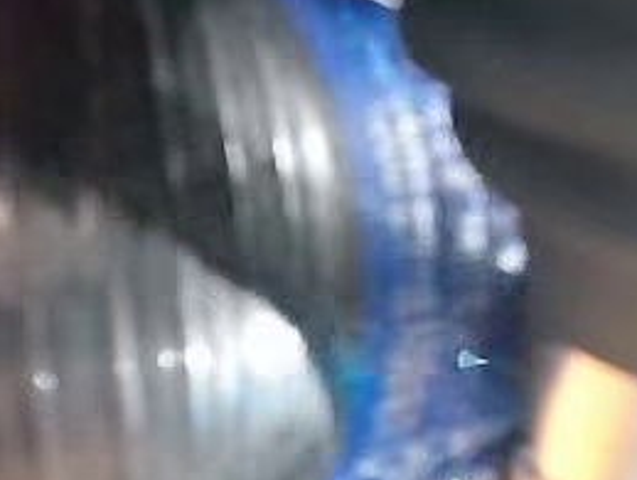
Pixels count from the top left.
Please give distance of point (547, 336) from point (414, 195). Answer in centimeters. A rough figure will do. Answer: Roughly 2 centimeters in a straight line.
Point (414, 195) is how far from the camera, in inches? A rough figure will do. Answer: Looks like 3 inches.
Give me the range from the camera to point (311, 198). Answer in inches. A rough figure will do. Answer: The depth is 3 inches.
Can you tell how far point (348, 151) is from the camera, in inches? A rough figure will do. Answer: Looks like 3 inches.
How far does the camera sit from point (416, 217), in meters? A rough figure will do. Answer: Depth: 0.07 meters.
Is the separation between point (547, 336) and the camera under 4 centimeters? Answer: no
